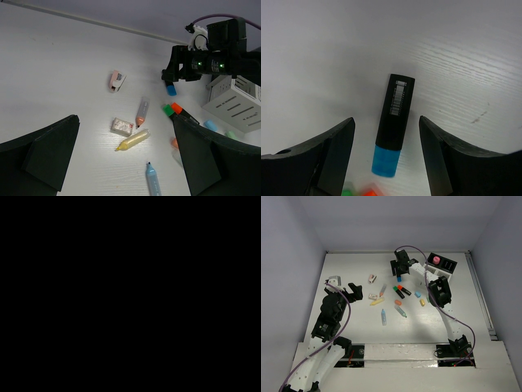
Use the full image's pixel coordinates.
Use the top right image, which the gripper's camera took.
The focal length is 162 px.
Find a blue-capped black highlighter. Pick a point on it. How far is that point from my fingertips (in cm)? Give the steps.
Where the fingertips would meet: pixel (386, 119), depth: about 14.9 cm
Blue-capped black highlighter: pixel (394, 118), depth: about 15.4 cm
Ahead = object depth - fingertip depth = 15.4 - 14.9 = 0.5 cm
Right of the fingertips: about 0.8 cm
Down from the fingertips: about -0.1 cm
Total distance = sqrt(ahead^2 + right^2 + down^2) = sqrt(0.5^2 + 0.8^2 + (-0.1)^2) = 0.9 cm
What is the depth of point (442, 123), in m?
0.17
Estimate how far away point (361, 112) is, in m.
0.17
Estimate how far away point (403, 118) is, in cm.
15.5
